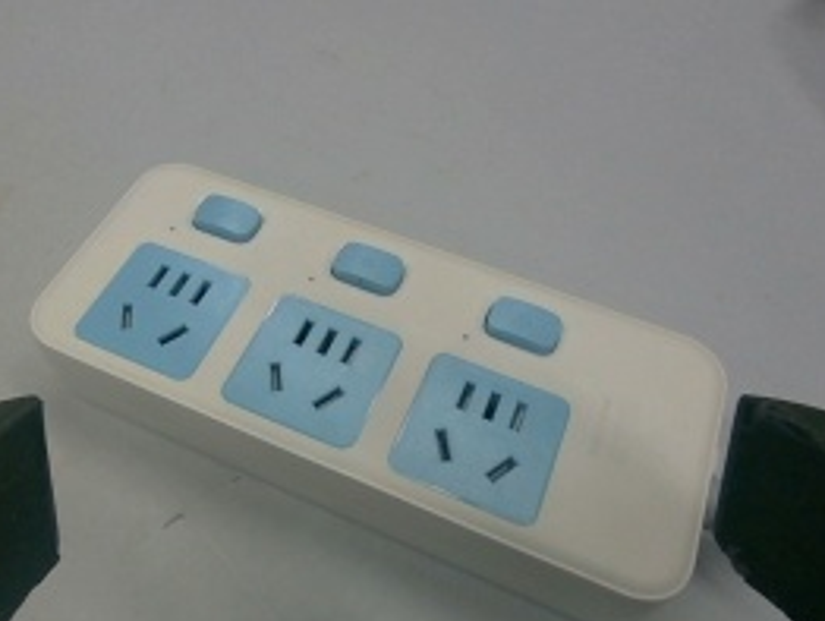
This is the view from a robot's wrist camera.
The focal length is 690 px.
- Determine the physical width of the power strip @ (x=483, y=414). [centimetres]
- 7.1 centimetres
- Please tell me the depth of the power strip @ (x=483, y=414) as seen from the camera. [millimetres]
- 157 millimetres
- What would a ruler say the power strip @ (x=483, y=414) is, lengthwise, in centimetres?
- 16.3 centimetres
